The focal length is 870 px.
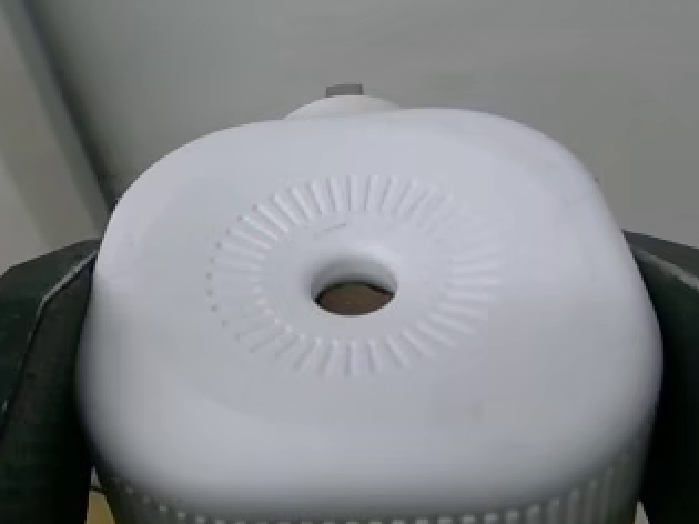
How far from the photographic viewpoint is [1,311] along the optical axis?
0.249 ft

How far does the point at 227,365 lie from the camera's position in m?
0.079

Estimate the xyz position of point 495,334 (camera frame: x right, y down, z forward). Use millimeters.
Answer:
(13, 6, 81)

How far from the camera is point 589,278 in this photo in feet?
0.277

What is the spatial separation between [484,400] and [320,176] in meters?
0.035

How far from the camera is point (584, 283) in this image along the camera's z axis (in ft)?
0.276

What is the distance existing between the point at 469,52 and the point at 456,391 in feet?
0.433

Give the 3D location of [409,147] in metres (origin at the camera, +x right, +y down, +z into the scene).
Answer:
(0.007, -0.013, 0.101)

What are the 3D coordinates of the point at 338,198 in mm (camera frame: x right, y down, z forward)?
(-1, -7, 97)

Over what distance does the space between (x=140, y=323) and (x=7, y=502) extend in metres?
0.024

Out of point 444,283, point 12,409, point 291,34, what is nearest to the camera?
point 12,409

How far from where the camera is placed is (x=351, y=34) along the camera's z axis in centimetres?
20.0

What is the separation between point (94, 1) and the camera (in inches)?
8.60

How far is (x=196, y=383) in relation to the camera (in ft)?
0.255

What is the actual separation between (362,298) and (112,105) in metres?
0.171

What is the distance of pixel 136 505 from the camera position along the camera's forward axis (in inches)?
3.02

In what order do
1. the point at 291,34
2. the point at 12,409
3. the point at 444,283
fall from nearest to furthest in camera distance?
1. the point at 12,409
2. the point at 444,283
3. the point at 291,34

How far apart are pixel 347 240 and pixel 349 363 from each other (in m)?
0.018

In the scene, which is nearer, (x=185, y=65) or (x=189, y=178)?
(x=189, y=178)

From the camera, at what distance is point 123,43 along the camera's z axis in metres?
0.225

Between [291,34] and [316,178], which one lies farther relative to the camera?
[291,34]

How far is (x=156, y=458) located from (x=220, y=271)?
0.070 feet
